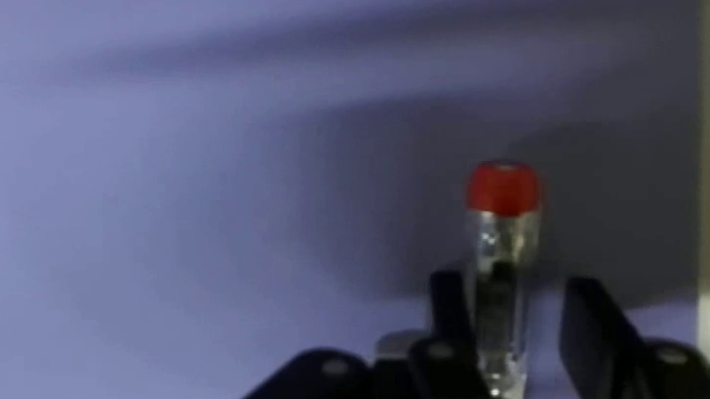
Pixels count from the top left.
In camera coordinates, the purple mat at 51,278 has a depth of 170 mm.
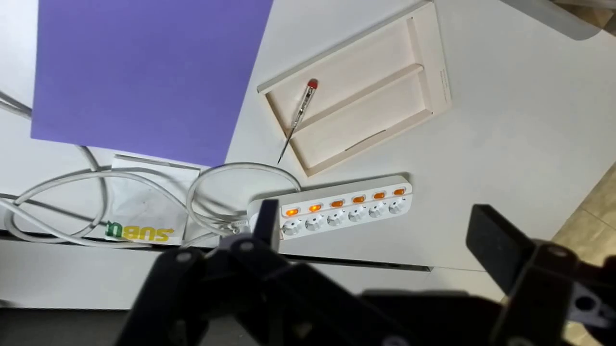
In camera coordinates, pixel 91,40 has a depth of 441 mm.
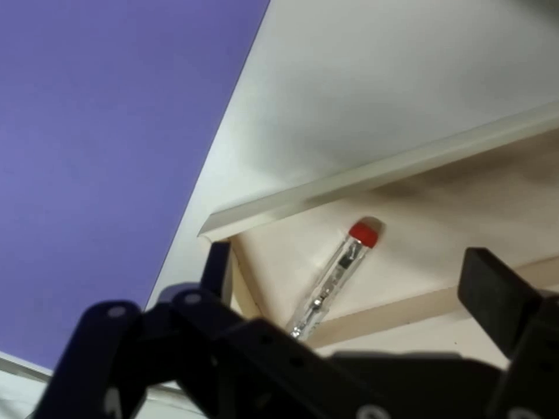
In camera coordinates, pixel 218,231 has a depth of 218 mm.
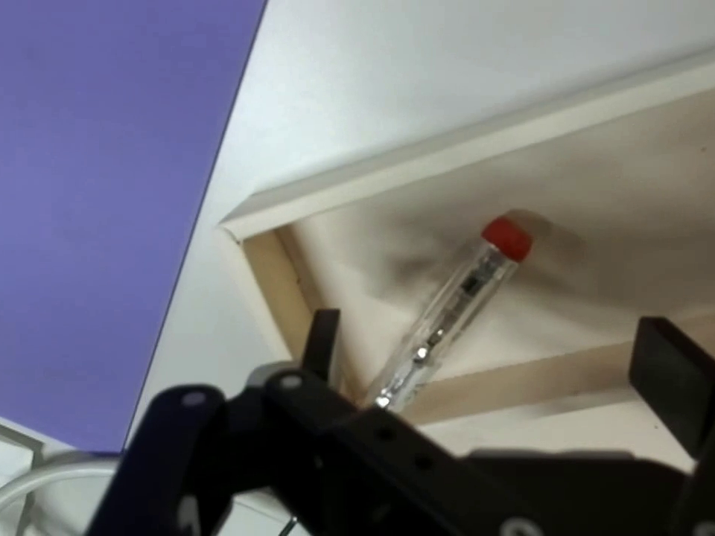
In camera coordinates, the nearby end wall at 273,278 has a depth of 176 mm.
